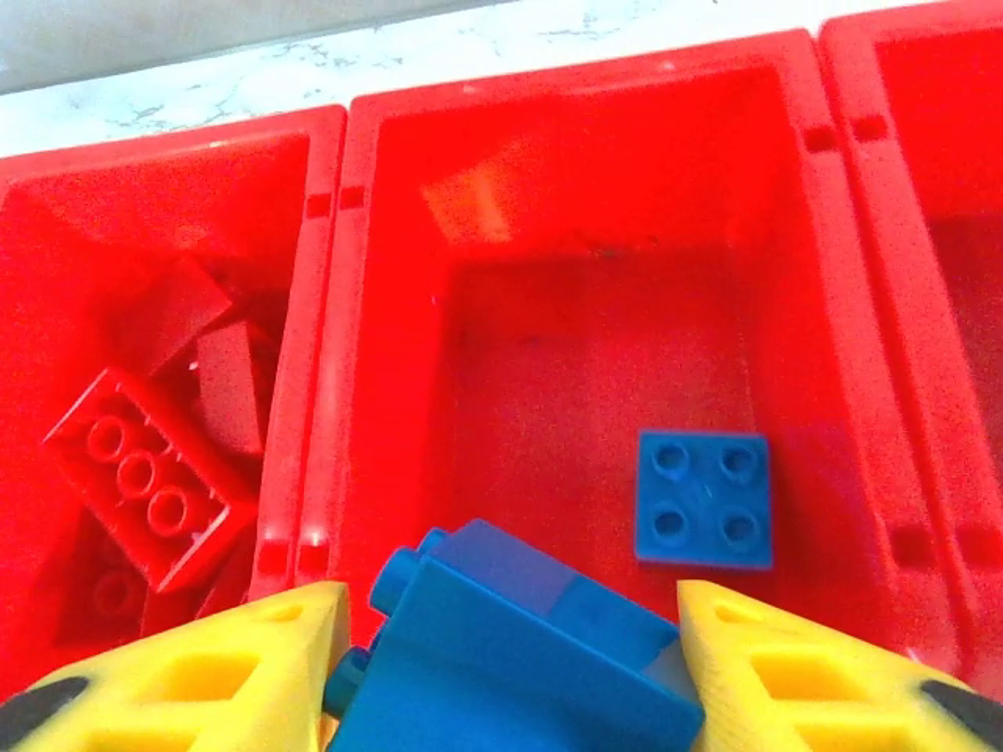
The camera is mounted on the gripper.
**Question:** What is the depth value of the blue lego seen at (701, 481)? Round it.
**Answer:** Roughly 6 inches from the viewpoint.

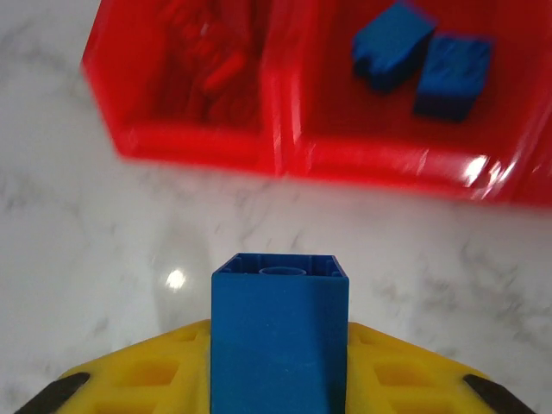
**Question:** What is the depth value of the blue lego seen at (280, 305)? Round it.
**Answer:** Roughly 3 inches from the viewpoint.

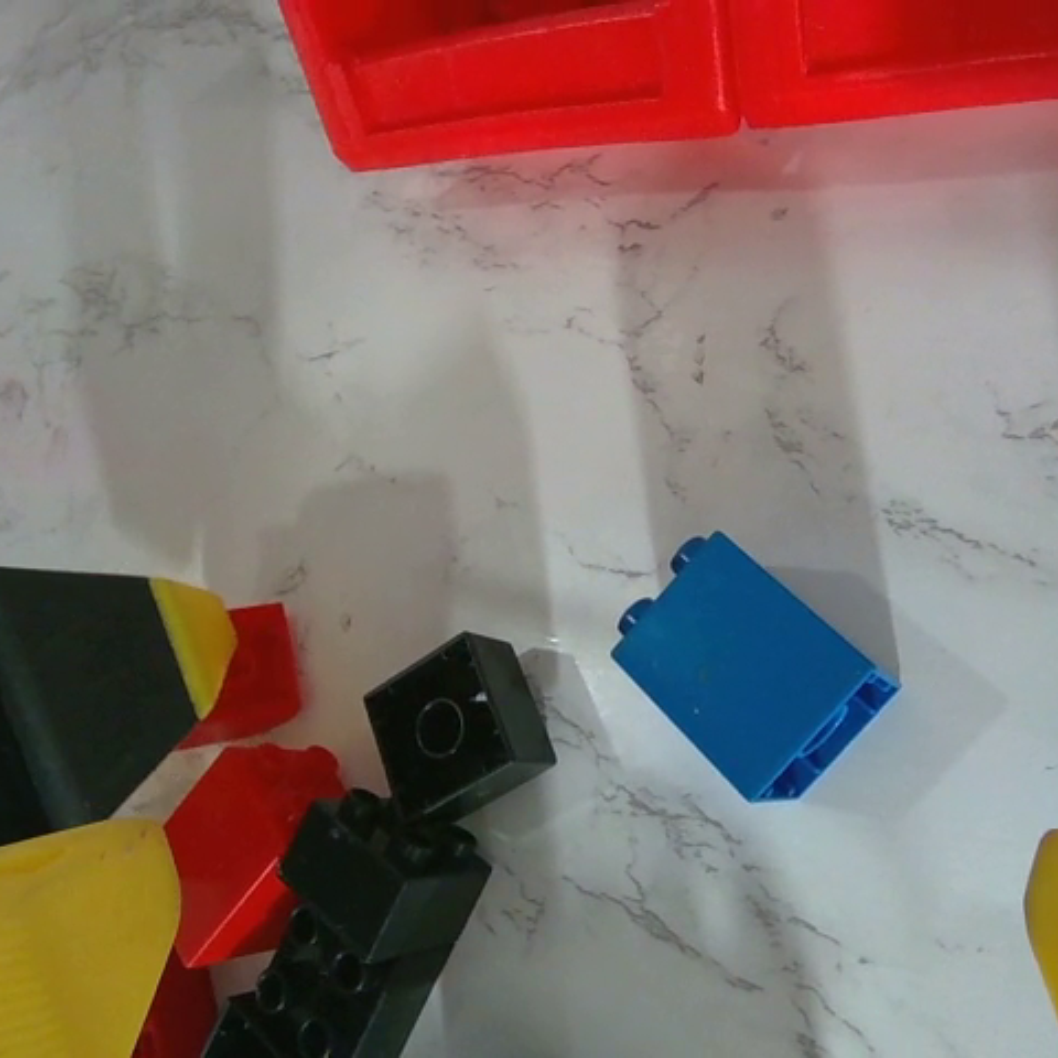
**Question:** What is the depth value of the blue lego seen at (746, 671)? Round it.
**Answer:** Roughly 6 inches from the viewpoint.

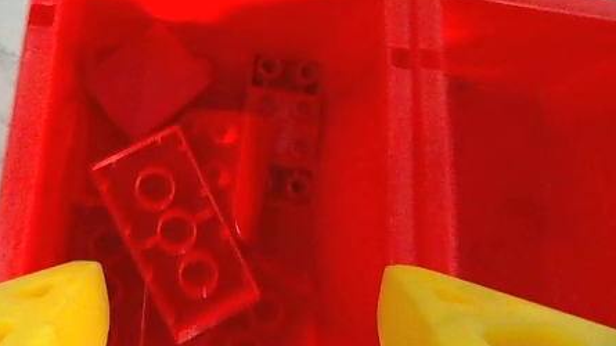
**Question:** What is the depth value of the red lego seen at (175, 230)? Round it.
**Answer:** Roughly 7 inches from the viewpoint.

